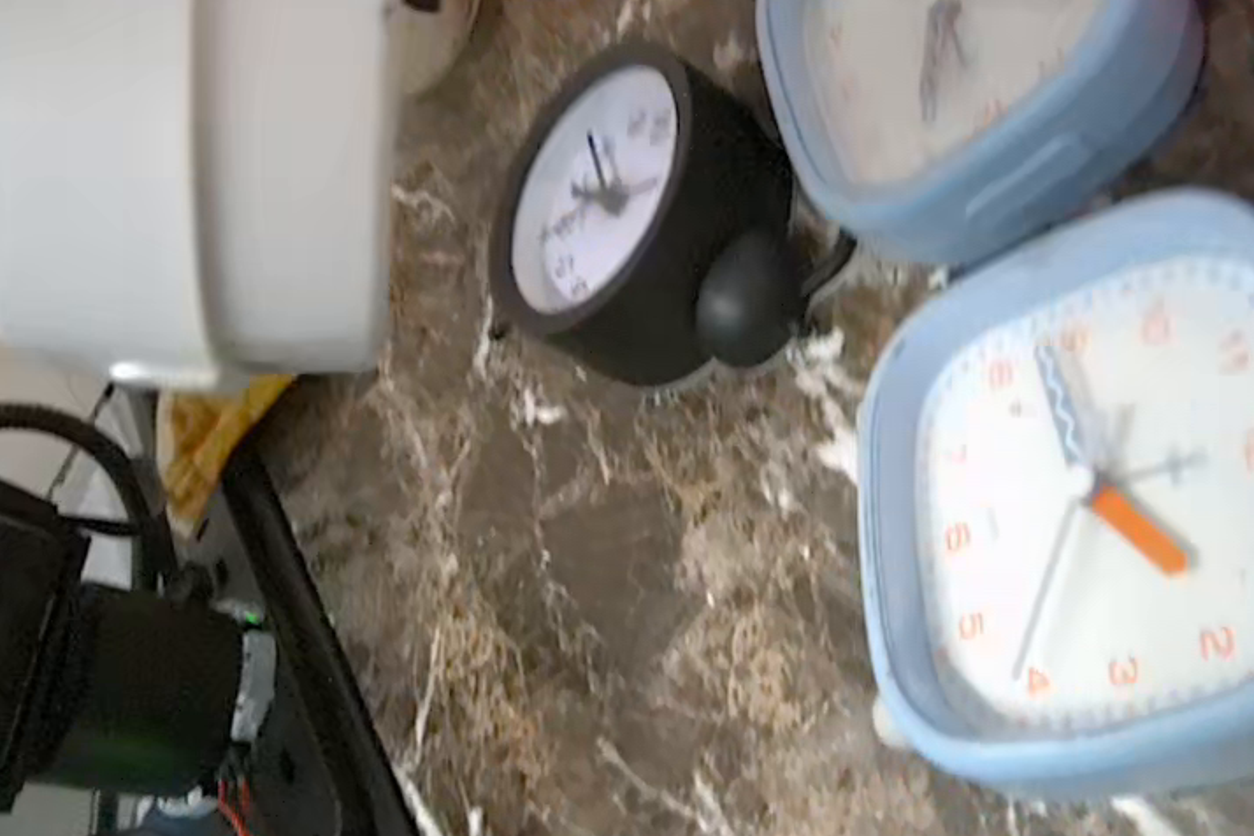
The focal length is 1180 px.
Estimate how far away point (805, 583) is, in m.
0.284
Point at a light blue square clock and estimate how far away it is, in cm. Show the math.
Location: (1131, 515)
Edges: (1068, 225), (1180, 787)
Span in the image = sqrt((1180 - 1068)^2 + (787 - 225)^2) = 573 px
Actual span ≈ 9.3 cm
Depth = focal length * actual span / span in the image = 1180 * 9.3 / 573 = 19.2 cm
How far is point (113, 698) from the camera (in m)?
0.376
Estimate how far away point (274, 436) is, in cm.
50.3
